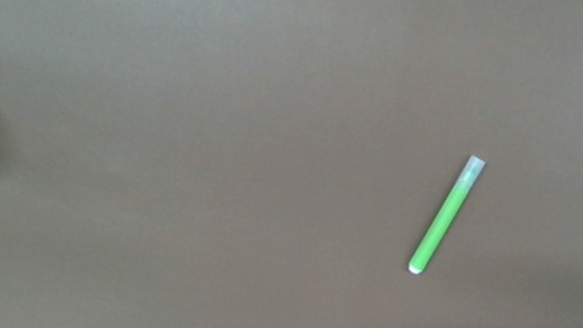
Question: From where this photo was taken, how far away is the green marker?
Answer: About 21 in

